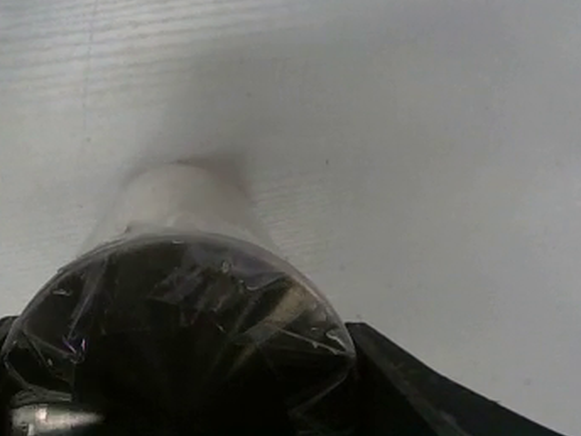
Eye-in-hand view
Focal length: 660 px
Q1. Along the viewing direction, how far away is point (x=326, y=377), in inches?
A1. 4.5 inches

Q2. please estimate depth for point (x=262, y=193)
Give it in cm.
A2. 29.3 centimetres

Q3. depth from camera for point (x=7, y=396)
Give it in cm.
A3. 11.0 centimetres

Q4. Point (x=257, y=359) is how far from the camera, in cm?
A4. 11.3 centimetres

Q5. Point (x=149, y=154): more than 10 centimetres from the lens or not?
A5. Yes

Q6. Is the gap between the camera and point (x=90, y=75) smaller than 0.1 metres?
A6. No

